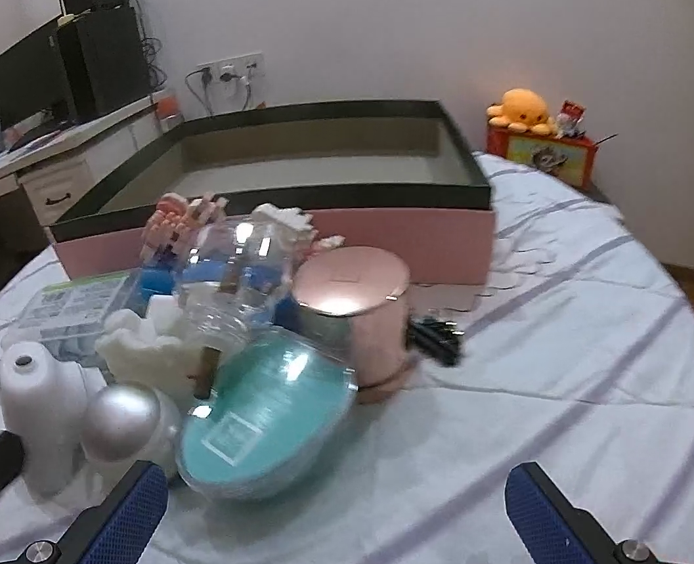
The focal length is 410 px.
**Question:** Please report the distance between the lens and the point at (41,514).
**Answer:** Its depth is about 11.7 cm.

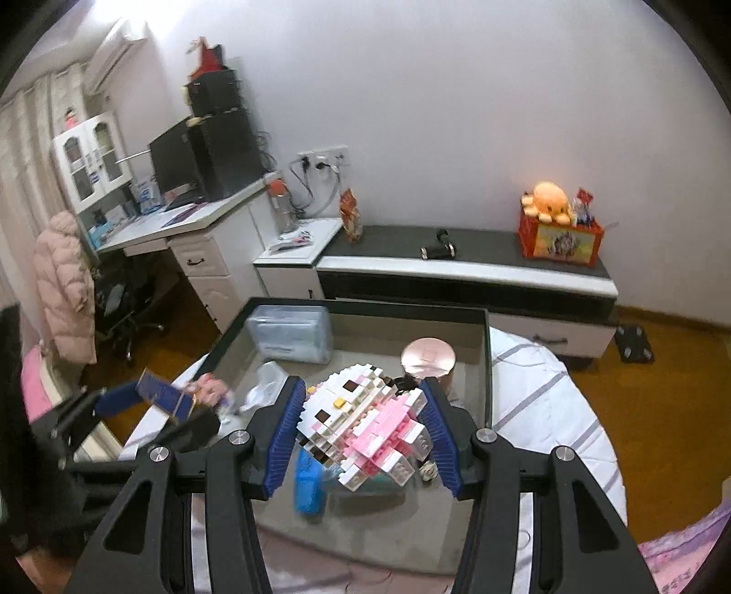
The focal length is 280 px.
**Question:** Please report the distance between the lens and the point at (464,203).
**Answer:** Its depth is about 108.1 cm.

